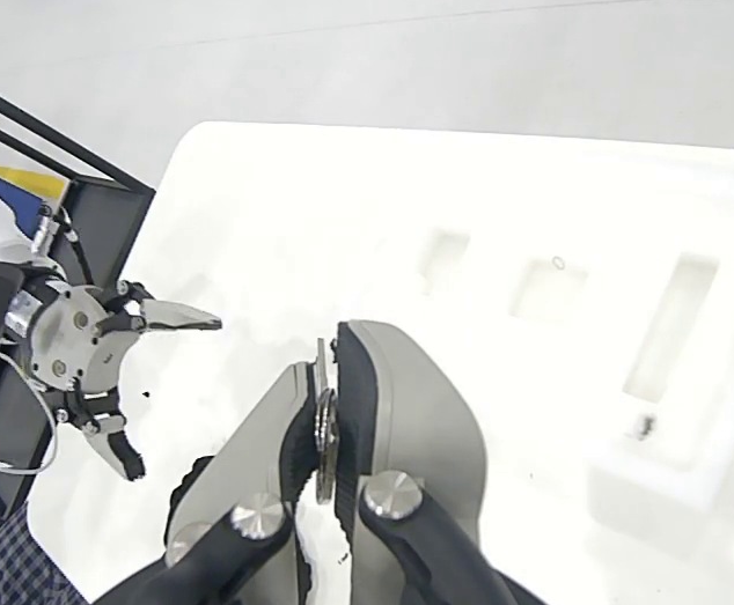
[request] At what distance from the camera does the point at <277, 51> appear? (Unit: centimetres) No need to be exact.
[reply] about 175 centimetres
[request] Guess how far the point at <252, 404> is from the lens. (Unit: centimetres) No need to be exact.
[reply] about 55 centimetres
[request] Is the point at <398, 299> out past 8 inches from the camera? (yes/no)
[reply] yes
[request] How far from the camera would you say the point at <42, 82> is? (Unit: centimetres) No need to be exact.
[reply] about 269 centimetres
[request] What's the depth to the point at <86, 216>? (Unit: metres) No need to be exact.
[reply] about 1.30 metres
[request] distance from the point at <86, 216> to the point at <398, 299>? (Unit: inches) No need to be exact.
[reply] about 43 inches
